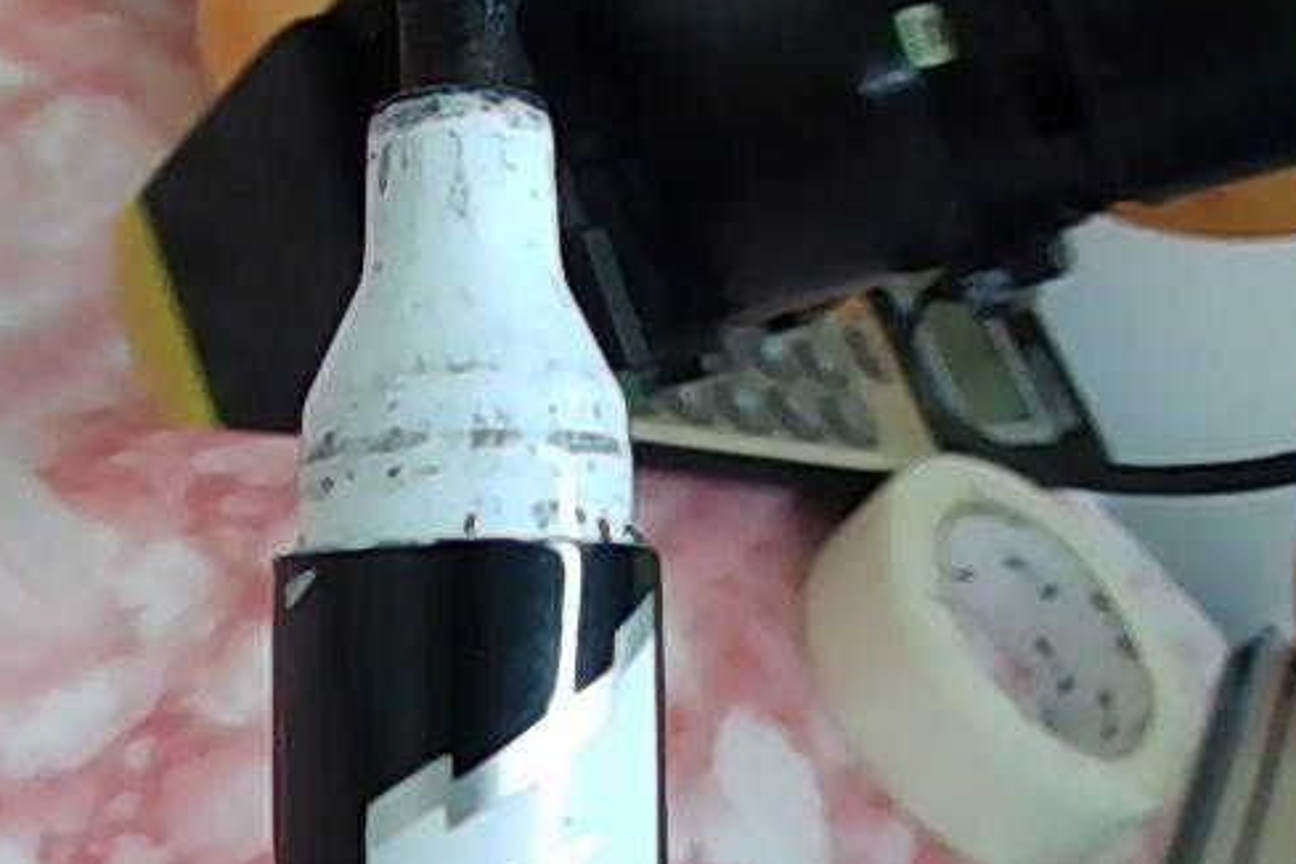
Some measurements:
1. How about the masking tape roll at pixel (992, 677), does it exceed 5 cm across? Format: JSON
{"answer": true}
2. Estimate the distance between the camera and the masking tape roll at pixel (992, 677). Answer in centimetres. Format: JSON
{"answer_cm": 46.6}
3. What's the depth of the black-and-white whiteboard pen at pixel (462, 621) in this frame? Answer in centimetres. Format: JSON
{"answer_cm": 6.3}
